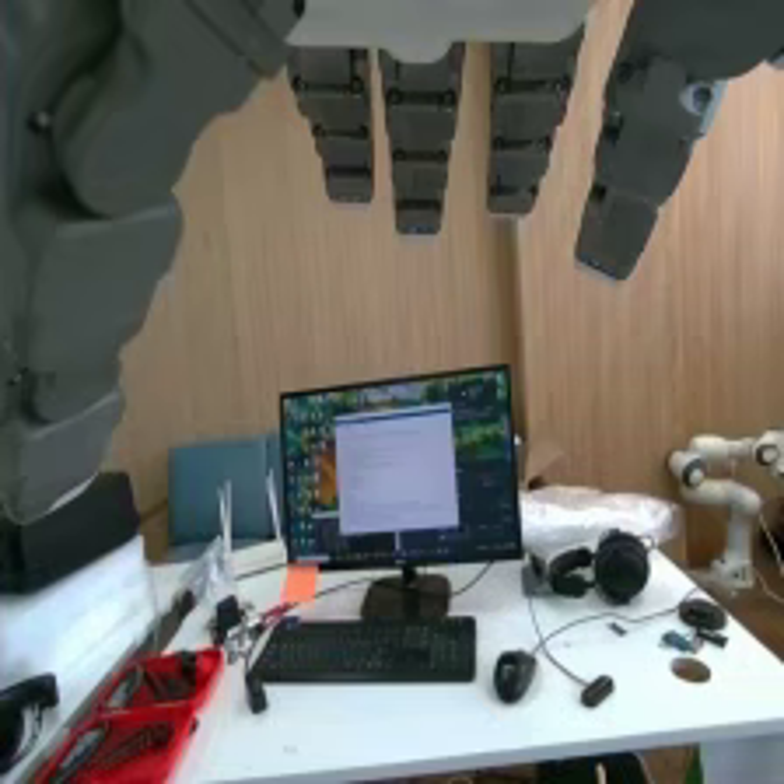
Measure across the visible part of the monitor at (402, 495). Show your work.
Physical size ~ 54.0 cm
Opposite edges: (284, 504), (515, 487)
Apparent size = sqrt((515 - 284)**2 + (504 - 487)**2) = 232 px
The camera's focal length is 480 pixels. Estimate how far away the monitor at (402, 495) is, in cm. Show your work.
Distance from the camera = focal length * physical size / apparent size = 480 * 54.0 / 232 = 111.7 cm
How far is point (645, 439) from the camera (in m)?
2.56
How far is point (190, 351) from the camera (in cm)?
268.5
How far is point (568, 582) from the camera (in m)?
1.06
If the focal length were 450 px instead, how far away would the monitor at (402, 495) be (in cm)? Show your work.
Distance from the camera = focal length * physical size / apparent size = 450 * 54.0 / 232 = 104.7 cm
